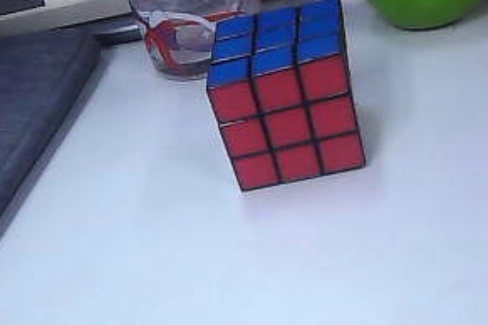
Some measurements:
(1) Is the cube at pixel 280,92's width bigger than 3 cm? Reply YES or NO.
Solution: YES
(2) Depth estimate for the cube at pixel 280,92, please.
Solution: 32.2 cm
